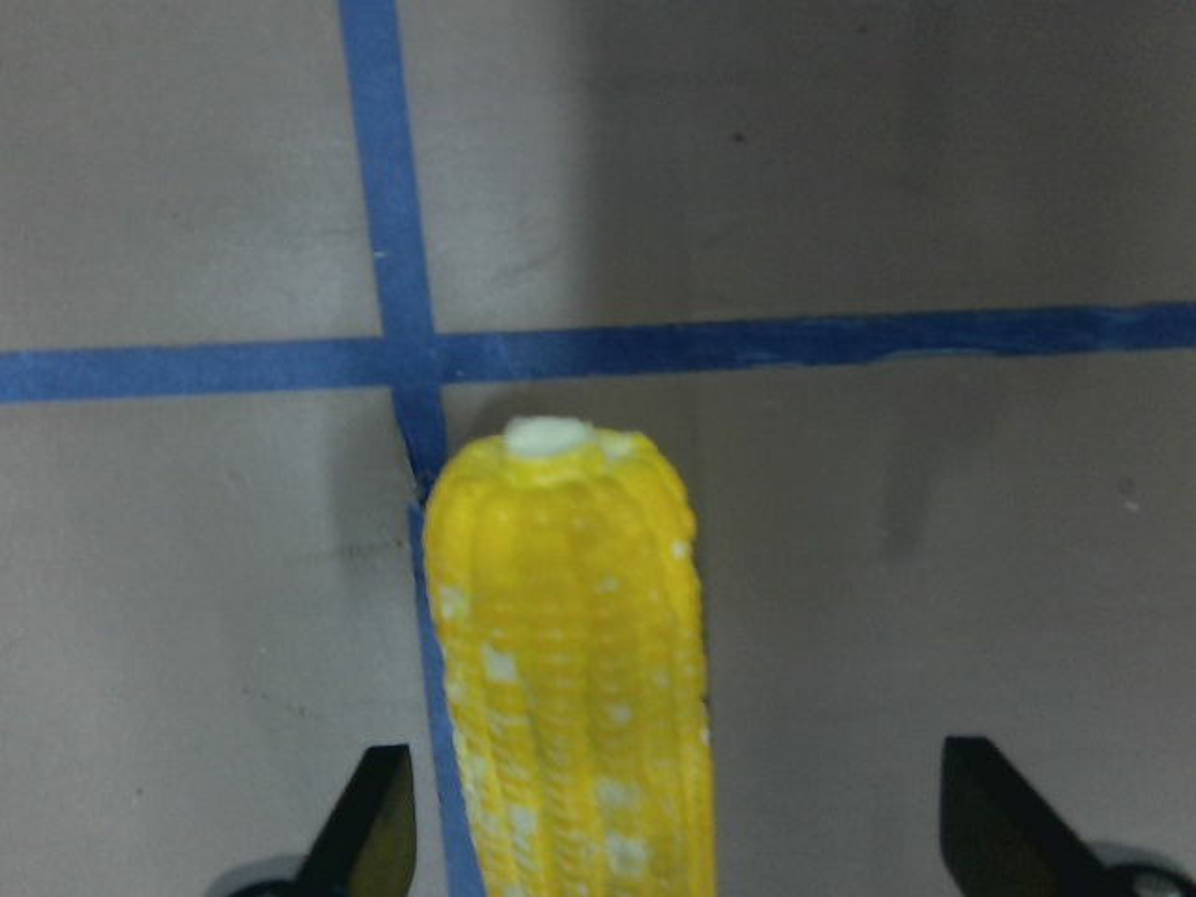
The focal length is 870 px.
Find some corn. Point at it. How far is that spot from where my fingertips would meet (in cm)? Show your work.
Where the fingertips would meet: at (670, 762), depth ~ 16.0 cm
Corn: at (570, 654), depth ~ 14.0 cm
Forward = object depth - fingertip depth = 14.0 - 16.0 = -2.0 cm
Right of the fingertips ~ -1.8 cm
Down from the fingertips ~ -2.5 cm
Distance = sqrt(forward**2 + right**2 + down**2) = sqrt((-2.0)**2 + (-1.8)**2 + (-2.5)**2) = 3.7 cm
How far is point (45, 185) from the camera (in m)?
0.157
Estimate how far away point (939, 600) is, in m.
0.198
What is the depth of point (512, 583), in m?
0.137
